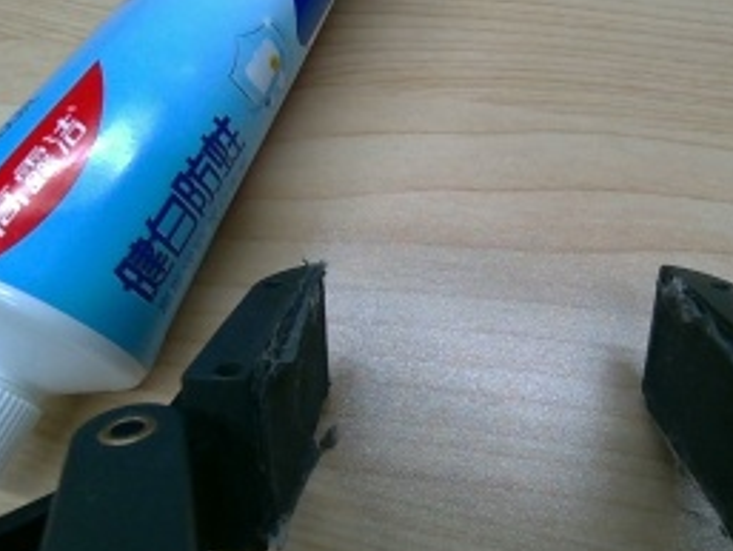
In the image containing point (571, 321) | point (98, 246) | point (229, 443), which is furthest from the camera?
point (571, 321)

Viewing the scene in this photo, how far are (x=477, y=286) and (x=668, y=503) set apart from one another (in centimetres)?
4.9

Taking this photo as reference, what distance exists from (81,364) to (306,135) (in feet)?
0.23

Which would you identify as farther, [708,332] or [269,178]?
[269,178]

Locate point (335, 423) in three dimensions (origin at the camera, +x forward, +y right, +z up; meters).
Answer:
(0.106, -0.005, -0.025)

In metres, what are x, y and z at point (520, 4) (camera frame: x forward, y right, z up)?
(0.156, 0.039, 0.069)

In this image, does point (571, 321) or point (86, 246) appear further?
point (571, 321)

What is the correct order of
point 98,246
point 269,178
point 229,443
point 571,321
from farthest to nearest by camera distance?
point 269,178, point 571,321, point 98,246, point 229,443

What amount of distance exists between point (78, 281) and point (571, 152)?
9.7cm

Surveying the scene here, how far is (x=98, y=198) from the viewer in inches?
3.55

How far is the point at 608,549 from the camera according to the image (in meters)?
0.09

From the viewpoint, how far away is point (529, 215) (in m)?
0.12

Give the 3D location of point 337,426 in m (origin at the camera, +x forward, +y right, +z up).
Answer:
(0.106, -0.005, -0.026)

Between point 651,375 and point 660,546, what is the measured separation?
0.03 meters

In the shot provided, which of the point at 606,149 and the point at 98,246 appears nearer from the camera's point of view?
the point at 98,246

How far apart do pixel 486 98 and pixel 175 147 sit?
7.3cm

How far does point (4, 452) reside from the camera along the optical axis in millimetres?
90

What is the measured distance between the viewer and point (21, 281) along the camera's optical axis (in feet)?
0.27

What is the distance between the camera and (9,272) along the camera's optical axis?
8.4 cm

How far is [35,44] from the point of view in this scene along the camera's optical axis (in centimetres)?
16.3

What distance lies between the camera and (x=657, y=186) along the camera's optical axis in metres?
0.12

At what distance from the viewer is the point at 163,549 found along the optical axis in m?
0.05

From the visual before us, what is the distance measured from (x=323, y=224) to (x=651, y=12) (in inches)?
3.96
